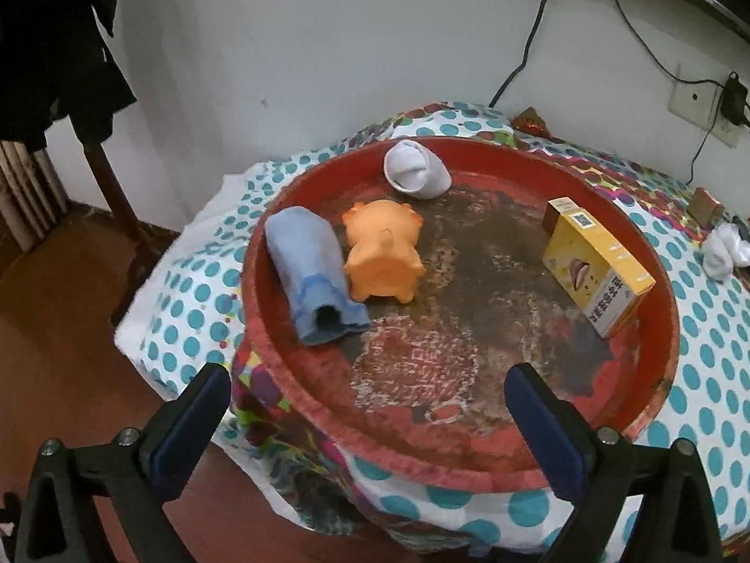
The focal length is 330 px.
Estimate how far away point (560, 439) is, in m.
0.066
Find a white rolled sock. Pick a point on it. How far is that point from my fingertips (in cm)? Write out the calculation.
Where the fingertips would meet: at (367, 357), depth ≈ 13.1 cm
White rolled sock: at (415, 168), depth ≈ 28.5 cm
Ahead = object depth − fingertip depth = 28.5 − 13.1 = 15.4 cm
Right of the fingertips ≈ 4.3 cm
Down from the fingertips ≈ -12.8 cm
Distance = √(ahead² + right² + down²) = √(15.4² + 4.3² + (-12.8)²) = 20.5 cm
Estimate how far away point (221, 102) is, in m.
0.634
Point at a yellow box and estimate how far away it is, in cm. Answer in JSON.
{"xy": [596, 270], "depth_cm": 18.8}
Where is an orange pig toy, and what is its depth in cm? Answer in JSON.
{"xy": [383, 254], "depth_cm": 19.5}
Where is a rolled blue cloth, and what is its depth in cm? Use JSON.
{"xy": [308, 272], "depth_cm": 18.2}
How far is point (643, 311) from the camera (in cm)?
19.3
